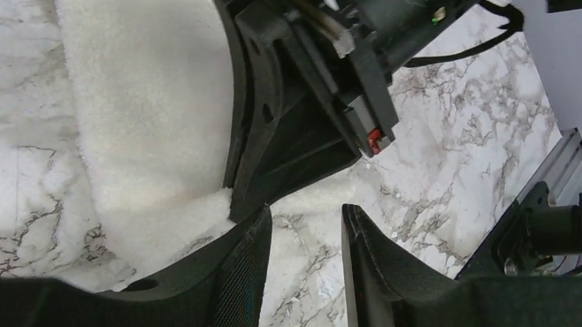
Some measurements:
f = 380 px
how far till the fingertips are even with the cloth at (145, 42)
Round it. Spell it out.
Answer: Thirteen centimetres
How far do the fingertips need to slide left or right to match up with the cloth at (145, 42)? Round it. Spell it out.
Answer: Ten centimetres to the left
